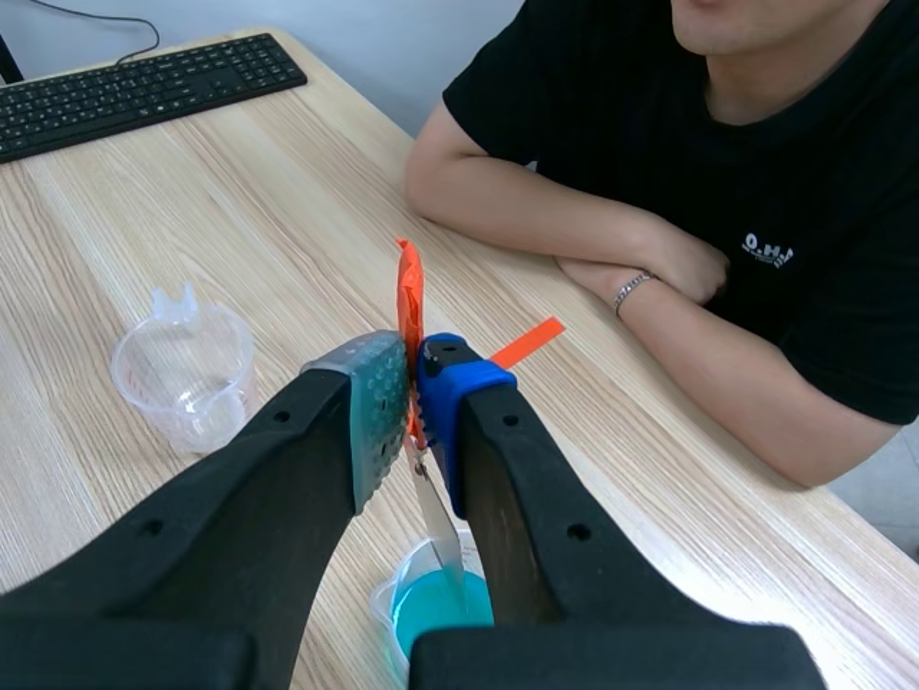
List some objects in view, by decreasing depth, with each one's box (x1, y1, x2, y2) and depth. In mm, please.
- black keyboard: [0, 33, 307, 164]; 632 mm
- clear plastic cup: [111, 283, 257, 453]; 488 mm
- cup with blue liquid: [370, 530, 494, 680]; 376 mm

